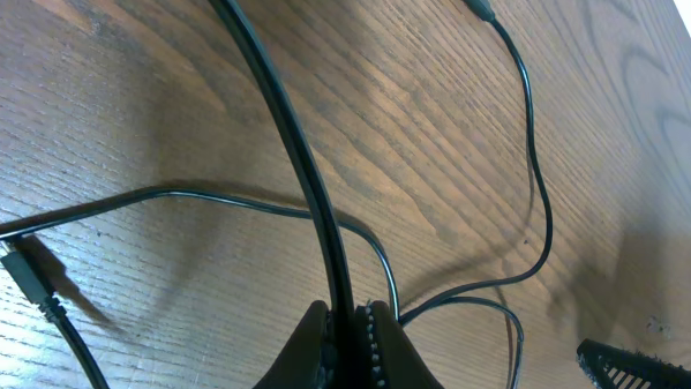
What's the distance from my viewpoint to the surface at (169, 124) in m? Answer in JSON.
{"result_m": 0.170}
Determine whether the surface at (494, 251) or the surface at (655, 338) is closer to the camera. Answer in JSON.
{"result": "surface at (494, 251)"}
Identify the one closer to the camera: the surface at (645, 202) or the surface at (298, 260). Answer in JSON.
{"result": "surface at (298, 260)"}
Please compute the straight-line distance between the surface at (169, 124) and the surface at (653, 298). In m, please. Answer in JSON.
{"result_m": 0.569}
Distance between the surface at (298, 260) and the surface at (645, 202) please
In m, please. Answer in JSON.
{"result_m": 0.420}
Please tell me the depth of the surface at (653, 298) as seen from the camera. In m, please. Answer in JSON.
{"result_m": 0.458}
Compute the depth of the surface at (430, 54) in camera coordinates. In m, please. Answer in JSON.
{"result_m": 0.239}
How far from the surface at (494, 251) is the surface at (430, 54) in m? Answer in JSON.
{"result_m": 0.158}
